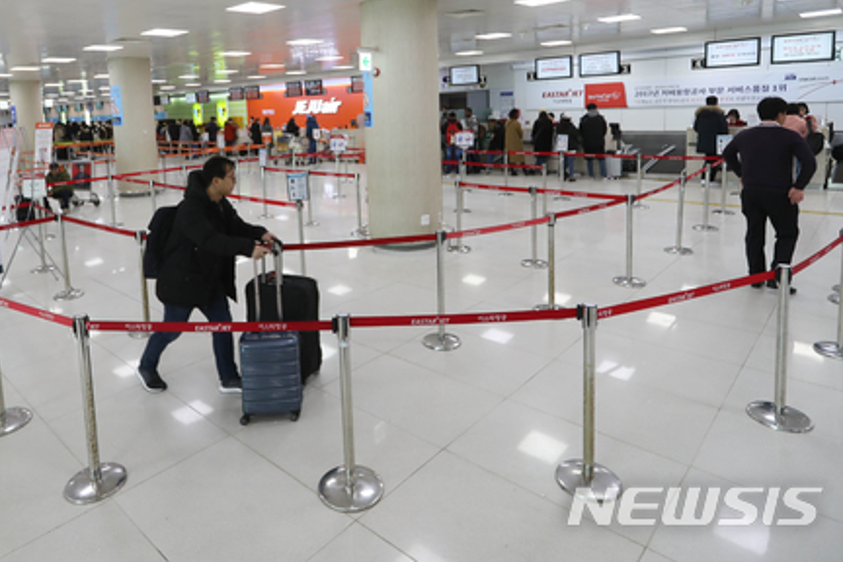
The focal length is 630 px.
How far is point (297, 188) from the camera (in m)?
7.801
